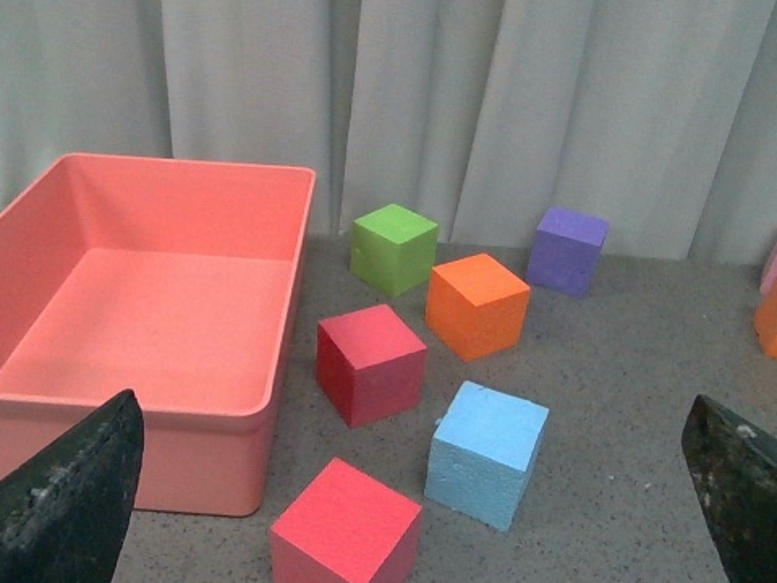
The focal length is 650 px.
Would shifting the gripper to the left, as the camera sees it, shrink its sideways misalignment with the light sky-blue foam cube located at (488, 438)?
no
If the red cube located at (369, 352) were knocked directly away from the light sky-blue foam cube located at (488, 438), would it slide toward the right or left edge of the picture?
left
